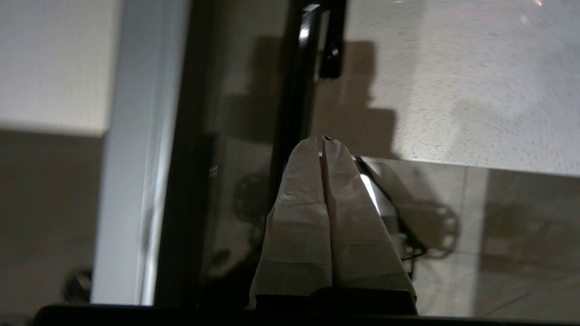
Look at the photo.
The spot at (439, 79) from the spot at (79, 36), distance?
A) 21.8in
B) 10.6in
A)
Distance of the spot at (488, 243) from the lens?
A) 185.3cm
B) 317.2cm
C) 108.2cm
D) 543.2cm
C)
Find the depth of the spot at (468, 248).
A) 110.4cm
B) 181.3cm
A)
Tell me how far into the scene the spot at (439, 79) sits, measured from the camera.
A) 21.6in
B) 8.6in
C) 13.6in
C)
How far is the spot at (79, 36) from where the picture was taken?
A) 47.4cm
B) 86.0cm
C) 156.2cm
A)
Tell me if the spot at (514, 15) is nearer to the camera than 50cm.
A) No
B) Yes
B)
